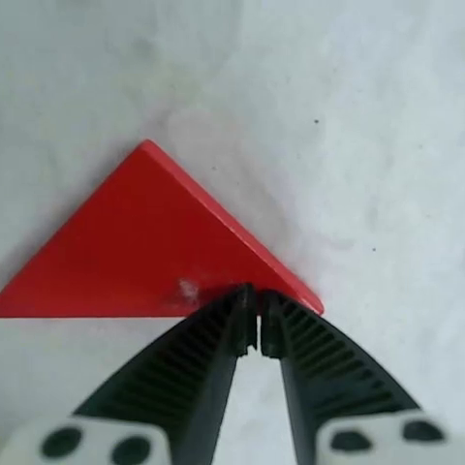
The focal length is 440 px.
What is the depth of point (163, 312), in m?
0.13
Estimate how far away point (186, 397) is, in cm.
8.5
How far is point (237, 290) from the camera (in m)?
0.12
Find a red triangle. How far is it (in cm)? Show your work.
Pixel: (149, 247)
Edge pixels: (151, 141), (153, 316)
Size in the image = sqrt((153 - 151)^2 + (316 - 141)^2) = 175 px
Actual size: about 5.0 cm
Distance from the camera = focal length * actual size / size in the image = 440 * 5.0 / 175 = 12.6 cm
